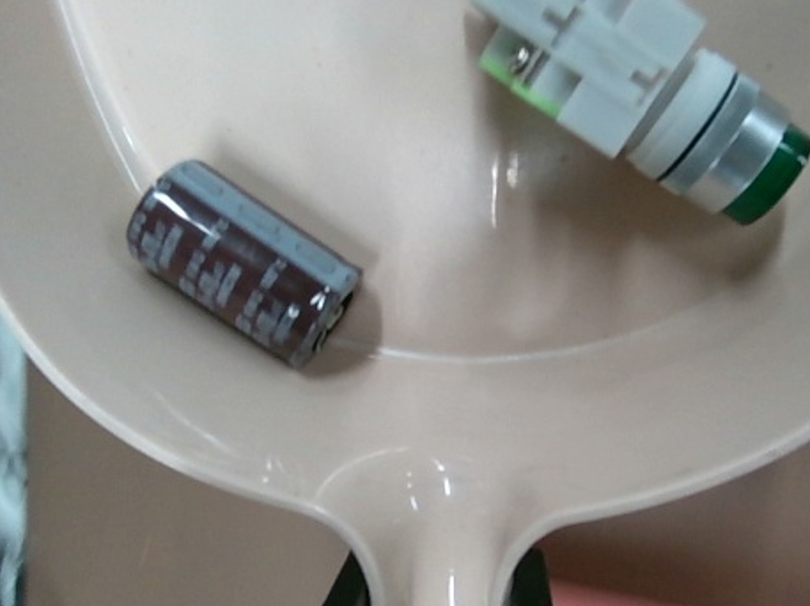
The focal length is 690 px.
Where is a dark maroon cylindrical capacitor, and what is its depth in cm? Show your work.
Pixel: (245, 264)
Edges: (144, 196), (335, 326)
Size in the image = sqrt((335 - 144)^2 + (326 - 196)^2) = 231 px
Real size: about 5.7 cm
Depth = focal length * real size / size in the image = 690 * 5.7 / 231 = 17.0 cm
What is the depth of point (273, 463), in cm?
15.5
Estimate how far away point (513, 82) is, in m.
0.17
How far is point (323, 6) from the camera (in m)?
0.17
